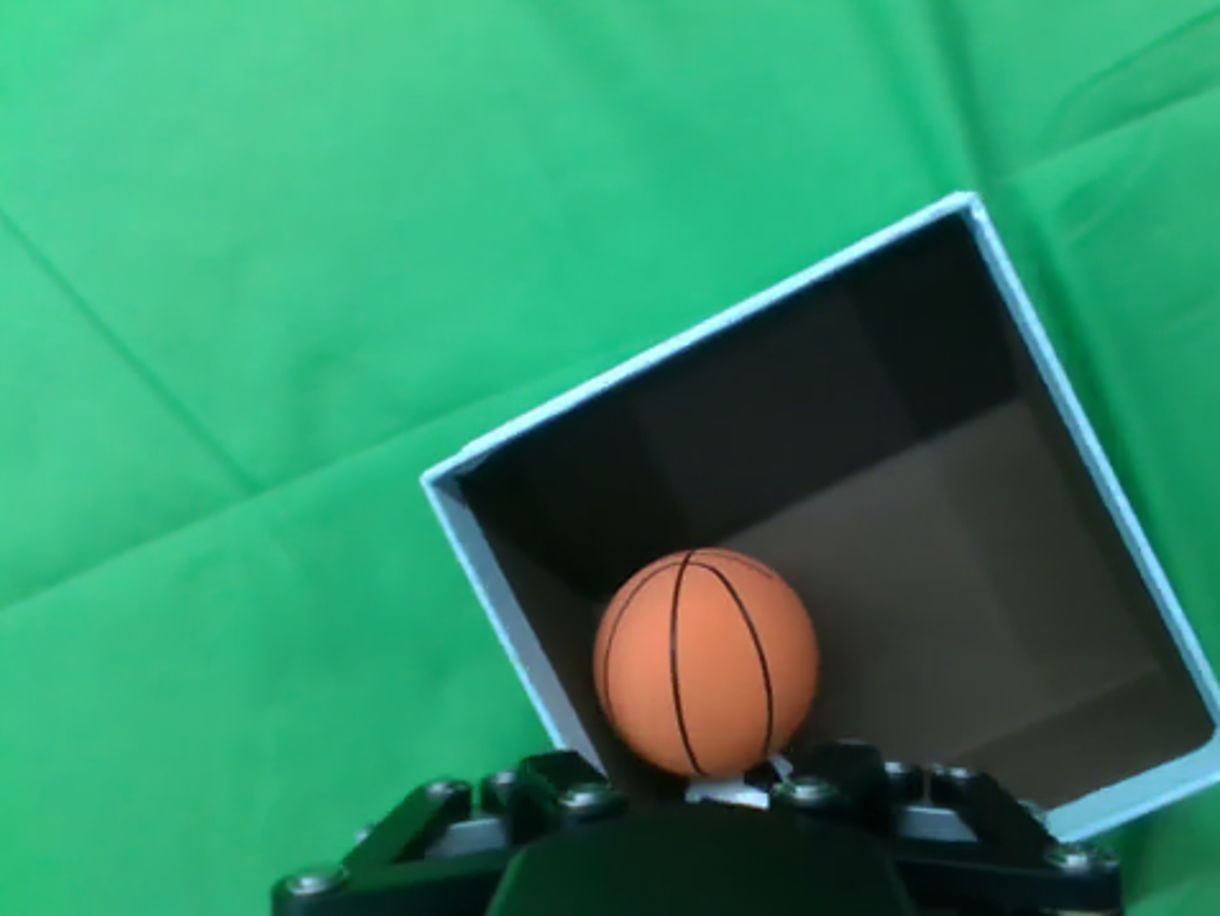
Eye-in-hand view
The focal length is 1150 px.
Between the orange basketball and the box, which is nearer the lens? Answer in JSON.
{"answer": "orange basketball"}
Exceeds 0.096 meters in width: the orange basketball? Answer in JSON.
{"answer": false}
